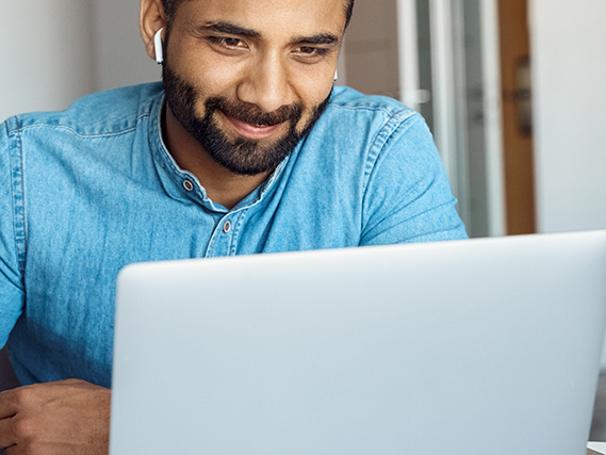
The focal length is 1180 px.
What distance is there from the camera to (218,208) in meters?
1.38

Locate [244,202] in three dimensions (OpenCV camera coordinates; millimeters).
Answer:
(-69, -29, 1387)

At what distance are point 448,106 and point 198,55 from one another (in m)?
3.17

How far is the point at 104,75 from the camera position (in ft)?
15.9

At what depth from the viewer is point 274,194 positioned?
1.41 meters

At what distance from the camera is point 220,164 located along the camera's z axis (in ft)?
4.41

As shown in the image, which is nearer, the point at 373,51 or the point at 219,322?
the point at 219,322

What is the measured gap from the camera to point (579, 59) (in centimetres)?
441

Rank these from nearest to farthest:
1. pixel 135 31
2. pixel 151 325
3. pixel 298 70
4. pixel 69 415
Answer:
pixel 151 325 < pixel 69 415 < pixel 298 70 < pixel 135 31

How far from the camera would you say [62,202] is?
1.36 m

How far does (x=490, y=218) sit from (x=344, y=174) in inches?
123

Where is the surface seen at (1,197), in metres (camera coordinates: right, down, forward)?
(-0.35, -0.03, 1.35)

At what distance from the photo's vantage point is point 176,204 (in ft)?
4.54

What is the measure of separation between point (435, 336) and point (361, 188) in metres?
0.64

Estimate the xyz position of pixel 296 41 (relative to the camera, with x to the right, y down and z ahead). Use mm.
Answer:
(-7, -200, 1267)

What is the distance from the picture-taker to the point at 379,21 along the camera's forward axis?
4.42 meters

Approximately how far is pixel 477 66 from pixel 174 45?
3152 millimetres

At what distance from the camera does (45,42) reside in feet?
16.6

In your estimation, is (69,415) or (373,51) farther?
(373,51)

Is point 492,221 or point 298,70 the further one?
point 492,221

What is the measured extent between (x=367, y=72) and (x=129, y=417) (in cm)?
381

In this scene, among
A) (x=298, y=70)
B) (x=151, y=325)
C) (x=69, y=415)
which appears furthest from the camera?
(x=298, y=70)

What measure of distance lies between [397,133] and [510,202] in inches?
134
